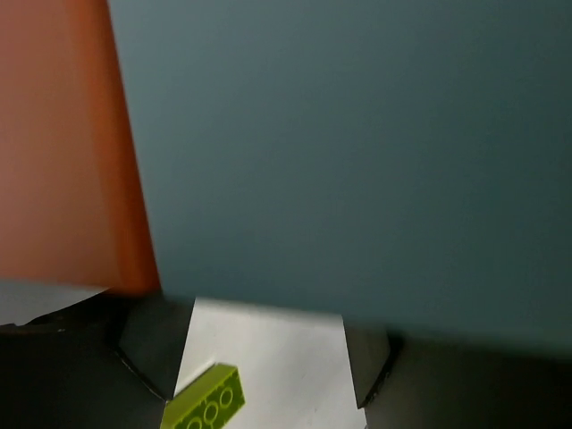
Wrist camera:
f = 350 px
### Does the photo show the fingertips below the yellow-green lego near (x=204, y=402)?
No.

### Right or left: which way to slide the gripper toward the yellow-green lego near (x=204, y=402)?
Going by the photo, left.

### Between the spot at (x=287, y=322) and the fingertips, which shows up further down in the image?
In the image, the spot at (x=287, y=322) appears further down.

